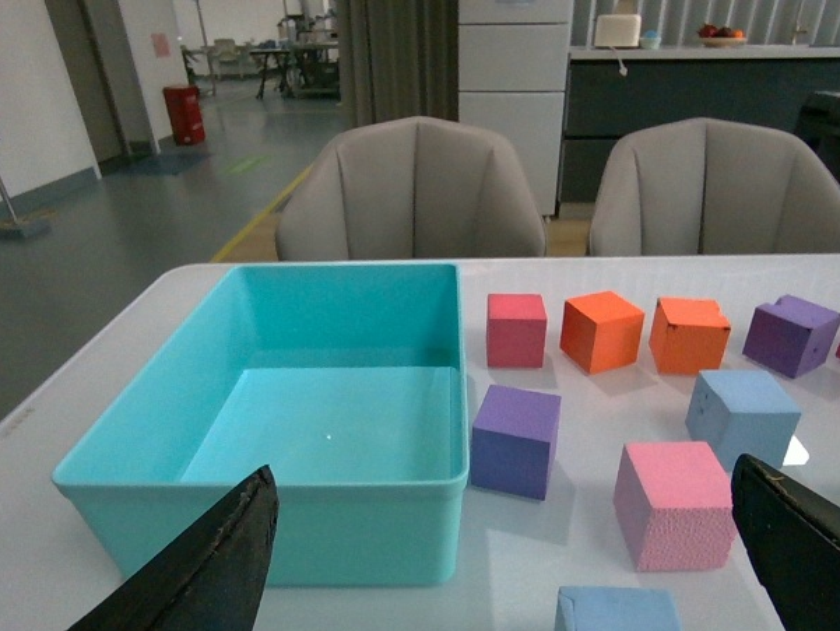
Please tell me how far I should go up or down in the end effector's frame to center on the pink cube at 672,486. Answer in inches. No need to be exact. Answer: You'd move 7 inches down.
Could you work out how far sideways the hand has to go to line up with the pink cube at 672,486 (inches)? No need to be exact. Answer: My estimate is 5 inches right.
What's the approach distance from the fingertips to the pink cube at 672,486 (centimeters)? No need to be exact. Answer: Still 18 centimeters.
